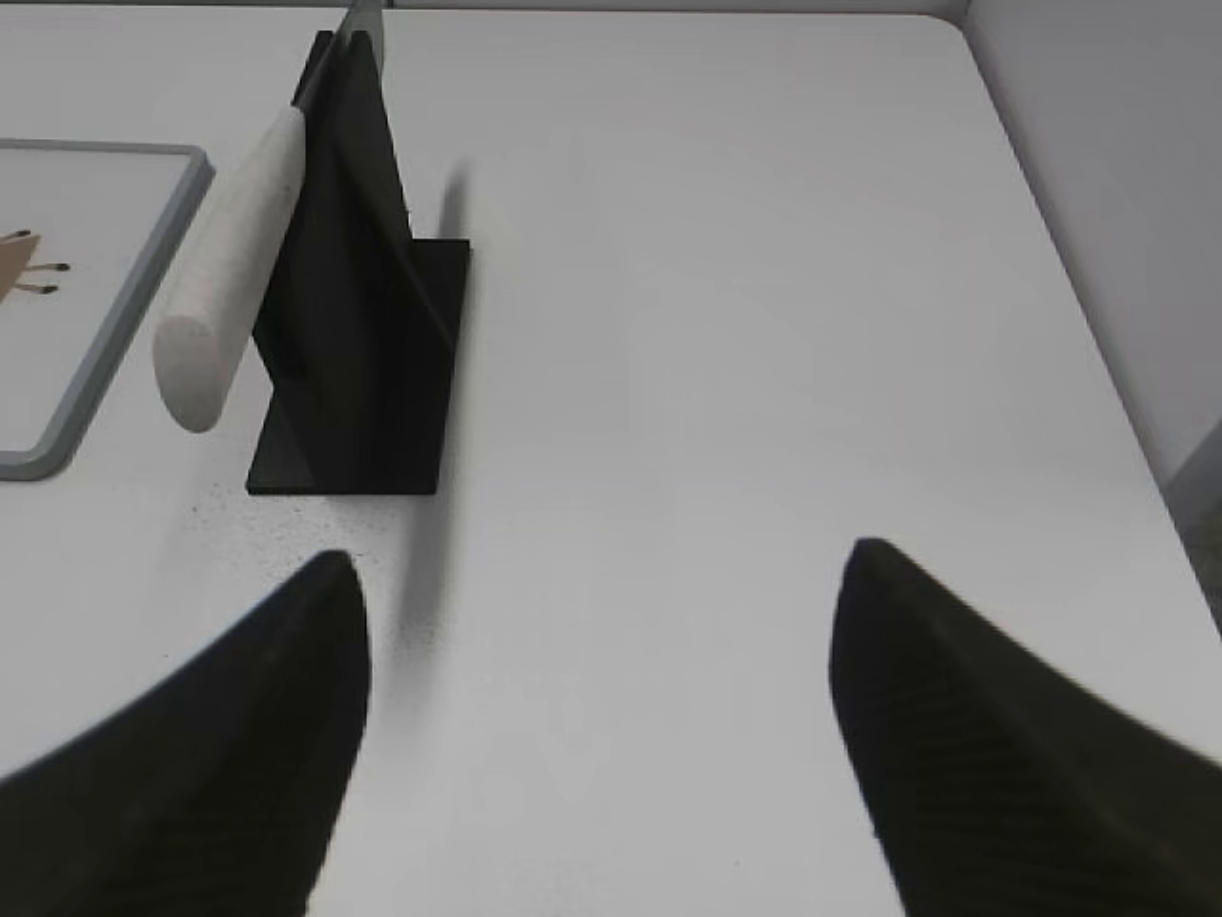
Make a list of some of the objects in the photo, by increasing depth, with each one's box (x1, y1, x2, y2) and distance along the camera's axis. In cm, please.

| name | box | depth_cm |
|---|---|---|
| white cylindrical roll | [153, 107, 306, 432] | 24.4 |
| black metal stand | [246, 32, 470, 495] | 37.5 |
| gray-rimmed white tray | [0, 139, 212, 480] | 48.7 |

